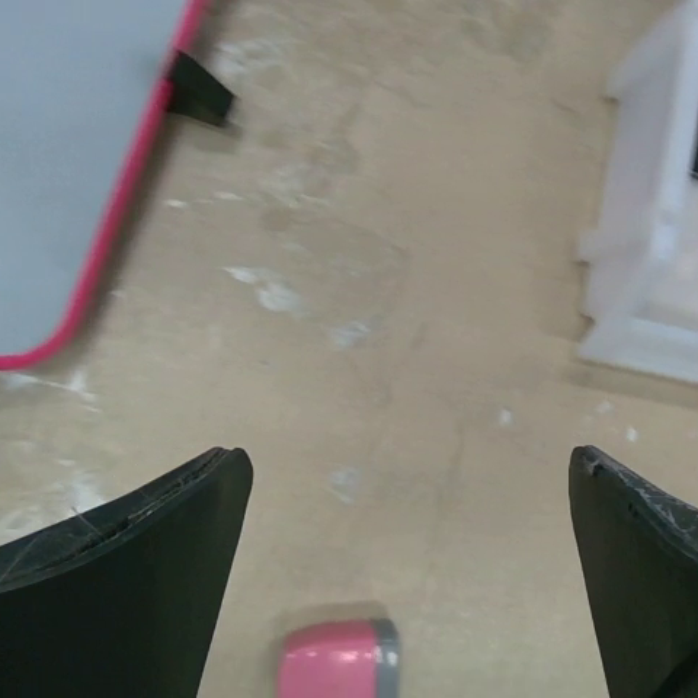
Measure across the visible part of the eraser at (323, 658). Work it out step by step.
Actual size ≈ 5.4 cm
Endpoints: (281, 658), (399, 658)
Size in the image = 399 − 281 = 118 px
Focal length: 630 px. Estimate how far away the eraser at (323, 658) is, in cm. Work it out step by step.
Distance = focal length × actual size / size in the image = 630 × 5.4 / 118 = 28.8 cm
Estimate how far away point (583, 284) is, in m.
0.325
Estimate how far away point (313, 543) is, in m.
0.288
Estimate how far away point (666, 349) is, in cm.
29.0
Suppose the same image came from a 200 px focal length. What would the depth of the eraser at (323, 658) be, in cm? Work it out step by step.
Distance = focal length × actual size / size in the image = 200 × 5.4 / 118 = 9.2 cm
